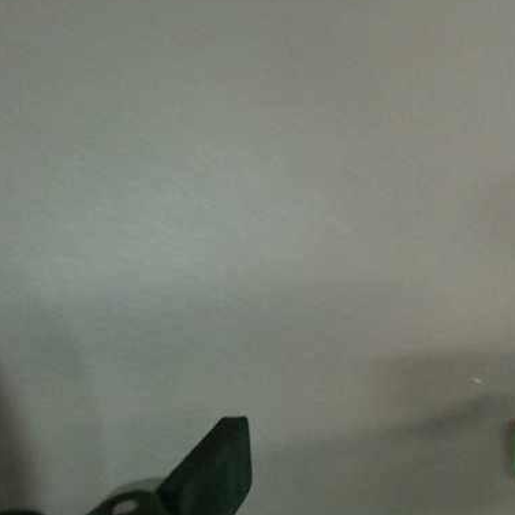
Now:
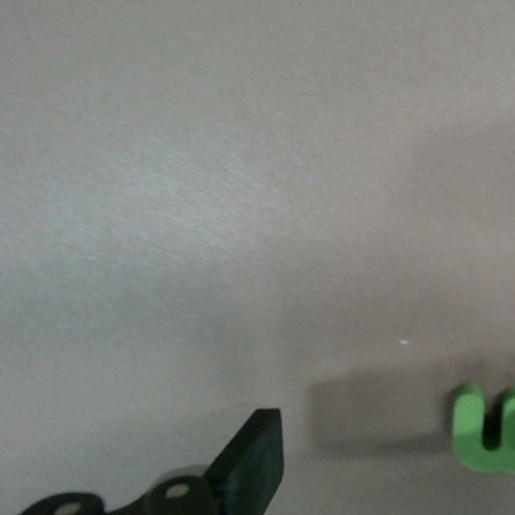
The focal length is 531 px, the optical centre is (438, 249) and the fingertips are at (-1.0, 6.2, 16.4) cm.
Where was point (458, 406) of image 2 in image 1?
out of view
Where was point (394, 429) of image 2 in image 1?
[465, 451]
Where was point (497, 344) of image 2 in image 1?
out of view
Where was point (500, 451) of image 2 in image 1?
out of view
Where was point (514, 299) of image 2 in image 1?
out of view
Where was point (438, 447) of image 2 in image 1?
[504, 467]
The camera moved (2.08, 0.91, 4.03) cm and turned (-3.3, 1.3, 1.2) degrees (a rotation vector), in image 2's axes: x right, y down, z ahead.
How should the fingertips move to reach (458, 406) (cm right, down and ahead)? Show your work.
In image 1: out of view, so can't triangulate
Depth by eye ≈ 15.3 cm
Right of the camera = (x − centre x) × depth ÷ focal length = (458 − 438) × 15.3 ÷ 531 = 0.6 cm
Down from the camera = (y − centre y) × depth ÷ focal length = (406 − 249) × 15.3 ÷ 531 = 4.5 cm
From the fingertips = (right, down, depth) − fingertips = (0.6, 4.5, 15.3) − (-1.0, 6.2, 16.4) = (1.6, -1.7, -1.1) cm
Between the fingers? maybe
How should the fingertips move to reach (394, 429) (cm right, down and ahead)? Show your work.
In image 1: (465, 451)
Lens distortion: small
With the camera's turn undone = (465, 451) rotated by (3.3, -1.3, -1.2) degrees = (456, 416)
Parallax in x = 456 − 394 = 62 px
Pixels from centre = 456 − 438 = 18 px
Depth = (focal length × move right − pixels from centre × move ahead) ÷ parallax = (531 × 2.08 − 18 × 4.03) ÷ 62 = (1104.48 − 72.54) ÷ 62 = 1031.94 ÷ 62 = 16.6 cm
Right of the camera = (x − centre x) × depth ÷ focal length = (394 − 438) × 16.6 ÷ 531 = -1.4 cm
Down from the camera = (y − centre y) × depth ÷ focal length = (429 − 249) × 16.6 ÷ 531 = 5.6 cm
From the fingertips = (right, down, depth) − fingertips = (-1.4, 5.6, 16.6) − (-1.0, 6.2, 16.4) = (-0.4, -0.6, 0.2) cm
Between the fingers? yes
